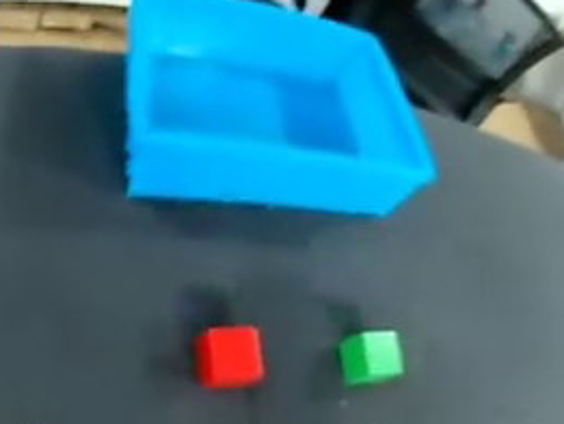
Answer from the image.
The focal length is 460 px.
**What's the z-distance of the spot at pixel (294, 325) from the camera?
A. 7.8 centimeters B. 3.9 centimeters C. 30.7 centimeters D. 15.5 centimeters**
C

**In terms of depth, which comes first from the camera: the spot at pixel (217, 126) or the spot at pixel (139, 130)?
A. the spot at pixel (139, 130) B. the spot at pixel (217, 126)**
A

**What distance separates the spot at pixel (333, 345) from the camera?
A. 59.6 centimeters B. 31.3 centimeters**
B

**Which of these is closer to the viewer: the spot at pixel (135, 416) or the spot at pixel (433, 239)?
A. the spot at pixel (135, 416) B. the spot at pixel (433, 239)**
A

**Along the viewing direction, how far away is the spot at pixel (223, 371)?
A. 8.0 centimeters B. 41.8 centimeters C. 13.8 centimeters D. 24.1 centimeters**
D

